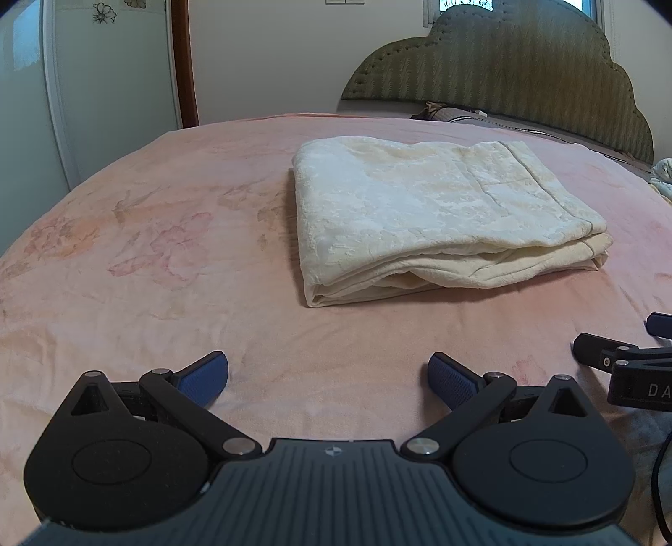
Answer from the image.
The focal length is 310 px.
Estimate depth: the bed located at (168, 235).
24.0 cm
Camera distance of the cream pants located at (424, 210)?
21.8 cm
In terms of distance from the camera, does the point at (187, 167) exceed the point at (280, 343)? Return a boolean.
True
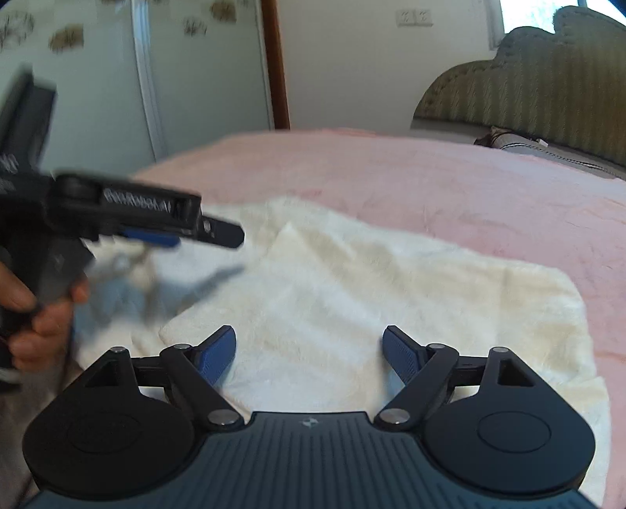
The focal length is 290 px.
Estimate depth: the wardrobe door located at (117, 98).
71.8 cm
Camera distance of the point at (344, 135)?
65.6 cm
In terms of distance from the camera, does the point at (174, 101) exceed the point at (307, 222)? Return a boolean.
True
